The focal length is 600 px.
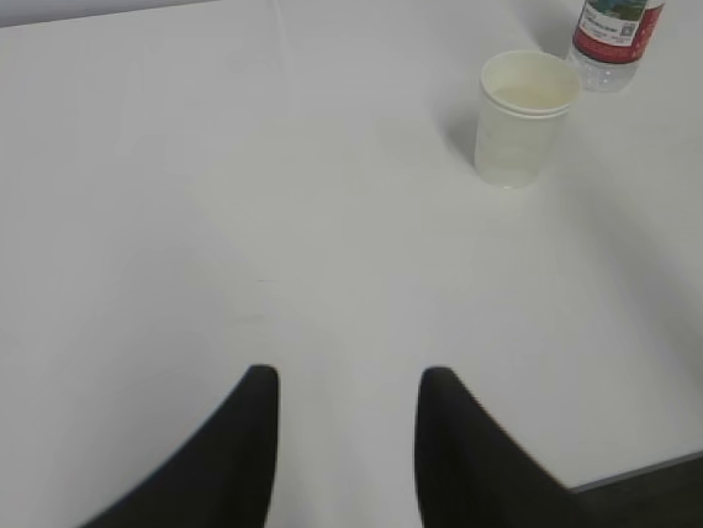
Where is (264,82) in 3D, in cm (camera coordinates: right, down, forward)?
(-8.2, -17.2, 56.5)

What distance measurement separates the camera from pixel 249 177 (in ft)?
1.59

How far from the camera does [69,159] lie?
1.627ft

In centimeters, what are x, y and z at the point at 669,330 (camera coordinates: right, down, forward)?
(20.4, 4.2, 40.0)

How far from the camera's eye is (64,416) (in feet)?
1.18

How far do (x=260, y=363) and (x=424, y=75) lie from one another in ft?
1.09

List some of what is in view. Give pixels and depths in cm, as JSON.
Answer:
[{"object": "paper cup", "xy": [523, 116], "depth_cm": 42.0}, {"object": "bottle", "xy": [624, 24], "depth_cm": 49.9}]

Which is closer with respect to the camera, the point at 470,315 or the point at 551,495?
the point at 551,495

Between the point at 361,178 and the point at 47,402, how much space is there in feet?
0.89

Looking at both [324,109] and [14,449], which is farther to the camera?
[324,109]

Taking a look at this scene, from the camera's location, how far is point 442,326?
1.312 ft

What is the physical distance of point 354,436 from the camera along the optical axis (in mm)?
354

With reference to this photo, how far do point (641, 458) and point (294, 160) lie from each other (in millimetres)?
321

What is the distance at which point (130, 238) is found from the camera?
1.458ft

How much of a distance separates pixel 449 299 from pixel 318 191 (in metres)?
0.14

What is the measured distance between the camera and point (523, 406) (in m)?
0.37

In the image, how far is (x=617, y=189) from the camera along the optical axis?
1.573 ft

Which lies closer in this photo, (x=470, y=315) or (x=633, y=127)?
(x=470, y=315)
